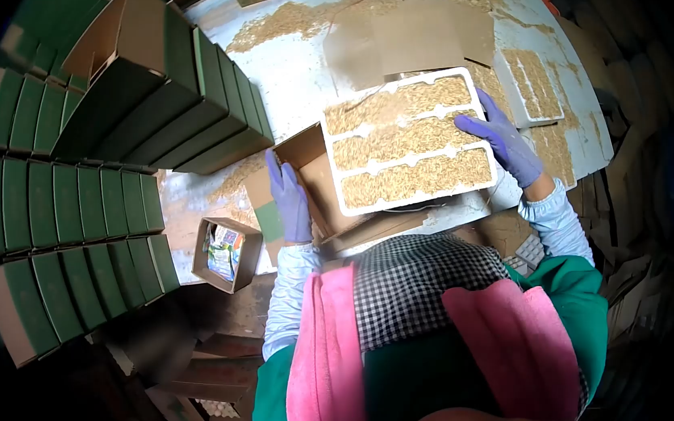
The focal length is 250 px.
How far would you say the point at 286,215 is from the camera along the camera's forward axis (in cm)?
41.3

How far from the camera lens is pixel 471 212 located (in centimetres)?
63.8

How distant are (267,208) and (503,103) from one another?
0.752m

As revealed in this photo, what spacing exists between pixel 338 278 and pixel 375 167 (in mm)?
167

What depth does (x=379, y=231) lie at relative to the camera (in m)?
0.643

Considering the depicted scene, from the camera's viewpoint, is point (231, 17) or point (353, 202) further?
point (231, 17)

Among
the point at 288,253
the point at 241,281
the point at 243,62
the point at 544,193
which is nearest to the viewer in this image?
the point at 544,193

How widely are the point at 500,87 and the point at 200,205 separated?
1009 mm

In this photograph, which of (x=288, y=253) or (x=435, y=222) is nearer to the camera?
(x=288, y=253)

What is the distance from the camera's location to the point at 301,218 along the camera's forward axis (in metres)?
0.408

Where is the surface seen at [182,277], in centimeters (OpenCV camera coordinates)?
(-54.1, 24.4, 72.4)

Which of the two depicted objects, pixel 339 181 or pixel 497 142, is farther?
pixel 339 181

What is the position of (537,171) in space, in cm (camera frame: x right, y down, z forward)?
(28.0, -5.0, 25.8)

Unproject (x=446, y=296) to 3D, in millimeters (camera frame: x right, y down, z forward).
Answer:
(112, 90, 226)

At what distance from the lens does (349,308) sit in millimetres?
279

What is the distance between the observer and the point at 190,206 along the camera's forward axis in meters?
0.717

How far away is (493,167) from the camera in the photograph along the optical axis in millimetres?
299

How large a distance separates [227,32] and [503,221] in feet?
6.143

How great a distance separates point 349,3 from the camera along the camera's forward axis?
0.659 meters

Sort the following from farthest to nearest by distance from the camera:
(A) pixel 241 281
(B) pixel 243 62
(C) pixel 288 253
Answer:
1. (B) pixel 243 62
2. (A) pixel 241 281
3. (C) pixel 288 253

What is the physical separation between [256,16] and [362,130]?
2.630 ft

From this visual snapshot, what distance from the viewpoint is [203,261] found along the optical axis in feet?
2.063

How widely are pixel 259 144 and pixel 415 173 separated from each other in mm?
452
